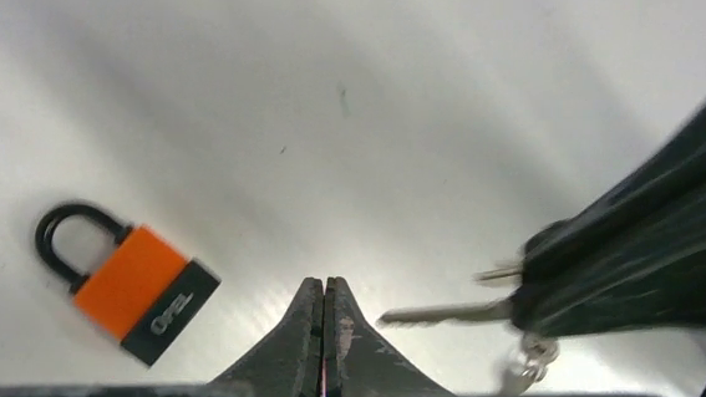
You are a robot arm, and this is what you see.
* **real length of the orange padlock (millimeters):** 75
* **width of the orange padlock in scene (millimeters):** 40
* **camera depth of the orange padlock (millimeters):** 216
* **the thin key near column 442, row 315–the orange padlock near column 146, row 293 distance (millimeters):** 155
